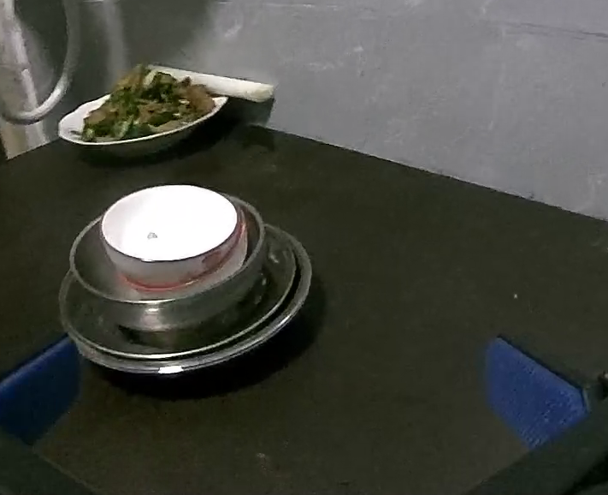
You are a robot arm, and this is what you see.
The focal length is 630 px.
Pixel 443,342 is at a depth of 38cm.
The depth of pixel 245,49 is 69cm.
The distance between the lens and pixel 271,307 is 38cm.
Measured from the camera, pixel 63,311 is 38cm away.
Pixel 16,235 appears at a camera distance of 55cm.
